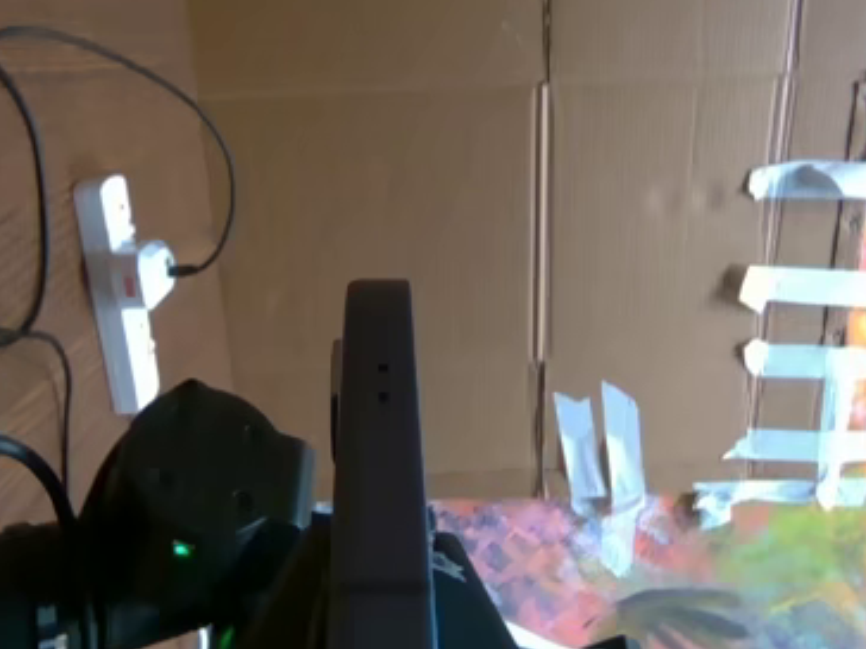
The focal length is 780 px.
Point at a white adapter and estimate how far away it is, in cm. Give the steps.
Location: (132, 279)
Endpoints: (91, 300), (173, 285)
Apparent size = sqrt((173 - 91)^2 + (300 - 285)^2) = 83 px
True size: about 6.7 cm
Distance from the camera = focal length * true size / apparent size = 780 * 6.7 / 83 = 63.0 cm
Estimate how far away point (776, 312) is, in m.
1.072
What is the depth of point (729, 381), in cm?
110.5
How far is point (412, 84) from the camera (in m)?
0.990
